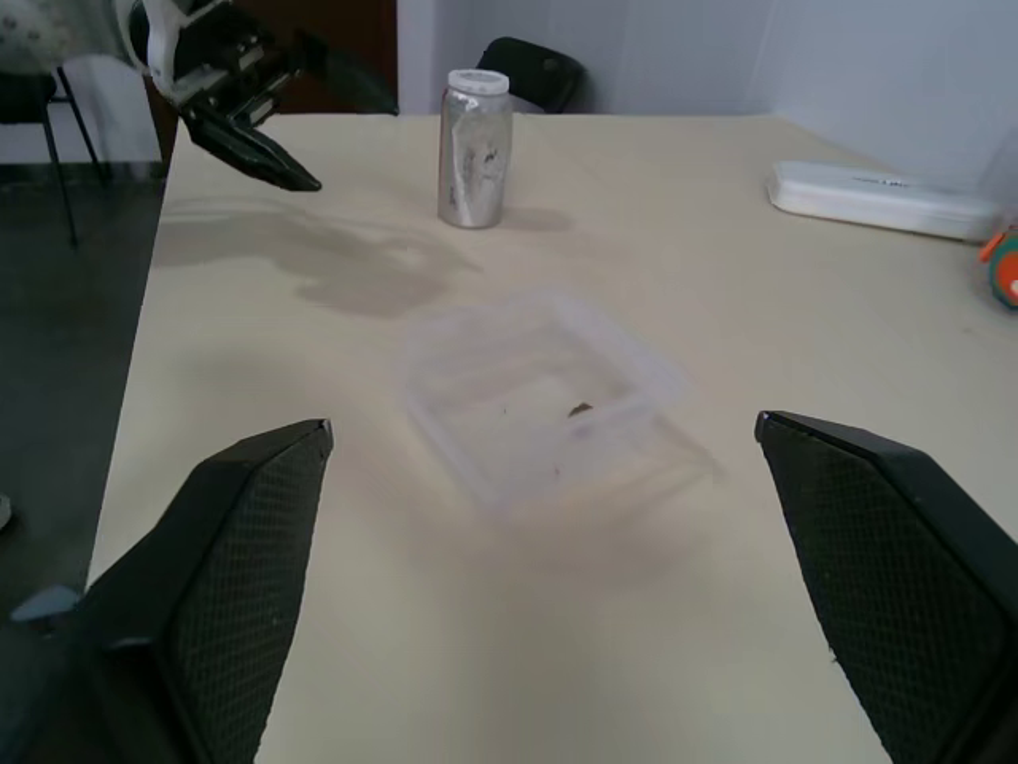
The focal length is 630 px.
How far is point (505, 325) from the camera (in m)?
0.382
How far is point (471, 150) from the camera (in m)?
0.458
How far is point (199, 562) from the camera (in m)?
0.060
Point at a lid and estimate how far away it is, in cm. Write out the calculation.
Pixel: (471, 80)
Edge pixels: (449, 82), (509, 82)
Span in pixels = 509 - 449 = 60 px
True span: about 4.3 cm
Distance = focal length * true span / span in pixels = 630 * 4.3 / 60 = 45.1 cm
